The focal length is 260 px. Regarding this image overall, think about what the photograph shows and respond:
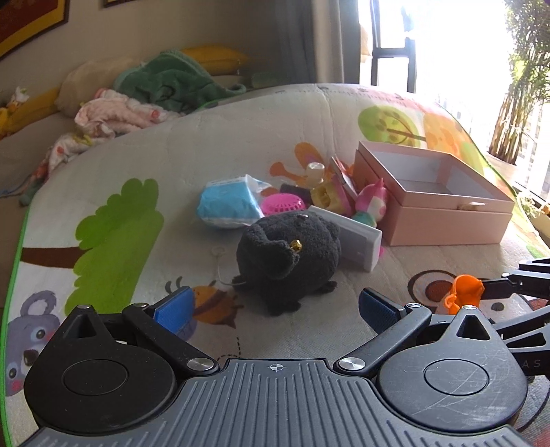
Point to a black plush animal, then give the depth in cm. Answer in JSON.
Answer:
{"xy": [290, 256], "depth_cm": 14.2}

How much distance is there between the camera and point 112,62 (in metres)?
0.736

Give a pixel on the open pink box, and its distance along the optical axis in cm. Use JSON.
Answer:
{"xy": [443, 206], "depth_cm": 24.5}

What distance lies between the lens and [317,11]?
1.986ft

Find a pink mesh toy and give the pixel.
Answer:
(282, 204)

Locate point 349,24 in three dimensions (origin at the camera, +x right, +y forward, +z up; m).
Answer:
(0.319, 0.821, 0.877)

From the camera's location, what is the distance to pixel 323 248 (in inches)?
7.45

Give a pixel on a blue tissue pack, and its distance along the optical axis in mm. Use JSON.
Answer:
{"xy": [228, 203], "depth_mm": 278}

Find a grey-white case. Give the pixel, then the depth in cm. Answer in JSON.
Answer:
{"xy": [357, 238], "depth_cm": 22.2}

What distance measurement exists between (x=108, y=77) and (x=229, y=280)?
3.196ft

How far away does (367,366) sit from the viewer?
0.060 metres

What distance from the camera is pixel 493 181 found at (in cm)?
50.4

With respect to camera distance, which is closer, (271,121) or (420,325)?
(420,325)

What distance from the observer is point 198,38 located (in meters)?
0.927

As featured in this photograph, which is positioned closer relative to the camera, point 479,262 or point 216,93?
point 479,262

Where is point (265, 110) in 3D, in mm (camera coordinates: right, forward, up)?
(-18, 438, 214)

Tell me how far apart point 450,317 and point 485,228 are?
27.3 cm

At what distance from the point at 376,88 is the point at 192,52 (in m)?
0.738

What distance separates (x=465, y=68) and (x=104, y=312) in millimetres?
2795

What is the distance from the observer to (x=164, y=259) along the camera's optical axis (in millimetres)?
261

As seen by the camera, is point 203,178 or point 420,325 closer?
point 420,325

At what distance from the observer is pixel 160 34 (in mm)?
863
